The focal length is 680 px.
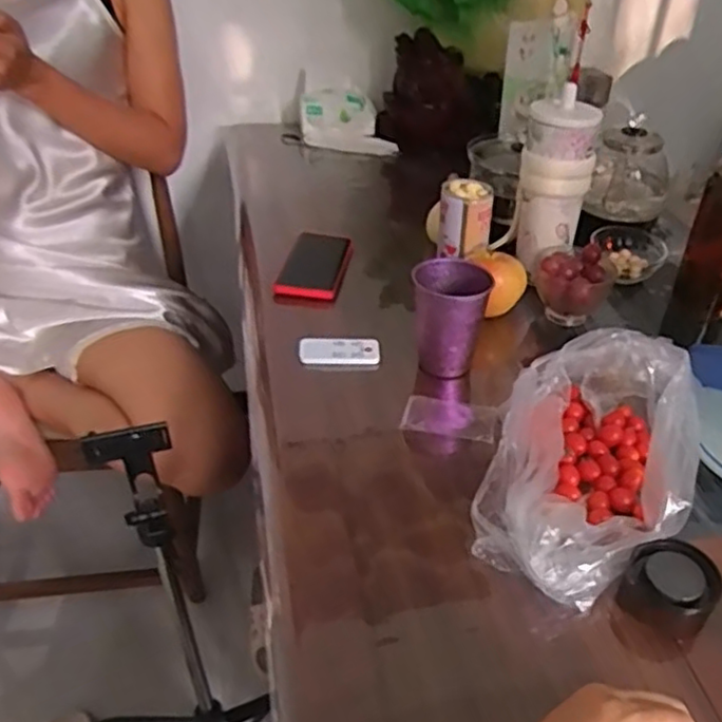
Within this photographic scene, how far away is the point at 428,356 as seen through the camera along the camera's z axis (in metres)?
0.728

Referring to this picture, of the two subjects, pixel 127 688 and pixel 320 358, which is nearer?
pixel 320 358

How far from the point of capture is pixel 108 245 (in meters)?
1.163

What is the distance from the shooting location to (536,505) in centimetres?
50.8

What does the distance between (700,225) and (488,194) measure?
27.3 centimetres

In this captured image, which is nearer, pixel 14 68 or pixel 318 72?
pixel 14 68

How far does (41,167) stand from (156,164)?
168mm

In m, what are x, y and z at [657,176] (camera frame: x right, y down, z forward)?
(0.469, -0.285, 1.066)

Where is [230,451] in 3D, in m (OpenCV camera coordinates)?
(-0.173, 0.129, 0.958)

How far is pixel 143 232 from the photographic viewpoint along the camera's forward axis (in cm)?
121.6

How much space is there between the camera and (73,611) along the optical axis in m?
1.404

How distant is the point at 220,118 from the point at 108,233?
39.9 centimetres

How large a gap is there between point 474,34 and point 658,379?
89.6cm

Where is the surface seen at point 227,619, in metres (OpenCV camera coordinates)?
(-0.254, 0.505, 1.316)

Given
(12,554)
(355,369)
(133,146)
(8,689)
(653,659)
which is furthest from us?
(12,554)

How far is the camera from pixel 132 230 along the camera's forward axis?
3.939 feet

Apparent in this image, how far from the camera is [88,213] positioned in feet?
3.759

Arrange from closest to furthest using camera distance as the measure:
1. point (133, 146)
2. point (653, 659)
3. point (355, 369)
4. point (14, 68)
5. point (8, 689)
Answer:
point (653, 659)
point (355, 369)
point (14, 68)
point (133, 146)
point (8, 689)

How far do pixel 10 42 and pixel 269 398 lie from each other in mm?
574

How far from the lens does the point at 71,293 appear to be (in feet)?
3.616

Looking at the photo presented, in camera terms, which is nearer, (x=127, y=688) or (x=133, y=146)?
(x=133, y=146)

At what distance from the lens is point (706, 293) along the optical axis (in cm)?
86.9

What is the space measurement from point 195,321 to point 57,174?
0.281 m
